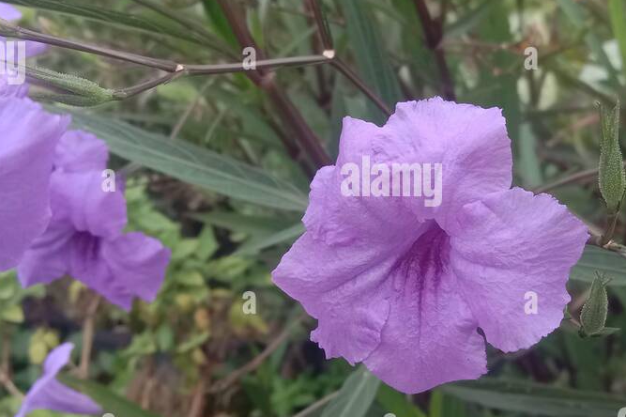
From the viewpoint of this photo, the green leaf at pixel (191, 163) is 19 centimetres away.
